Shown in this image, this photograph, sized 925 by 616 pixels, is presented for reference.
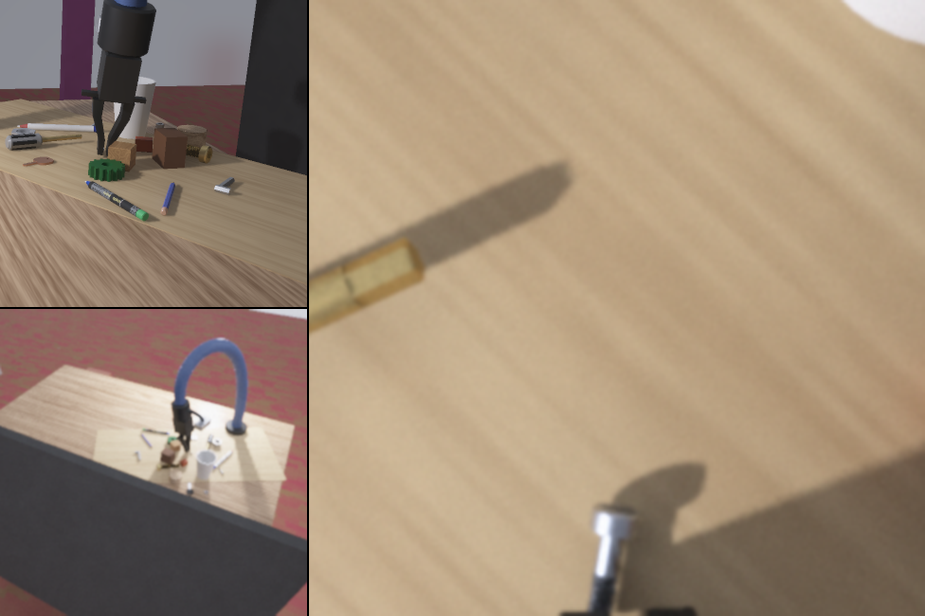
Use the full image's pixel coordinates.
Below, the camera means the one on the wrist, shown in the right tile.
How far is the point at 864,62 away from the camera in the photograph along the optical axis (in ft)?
0.516

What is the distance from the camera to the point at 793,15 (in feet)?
0.518

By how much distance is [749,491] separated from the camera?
0.527 feet

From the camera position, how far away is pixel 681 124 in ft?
0.524

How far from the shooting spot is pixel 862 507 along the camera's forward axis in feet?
0.523

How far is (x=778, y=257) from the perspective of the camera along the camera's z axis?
159 millimetres
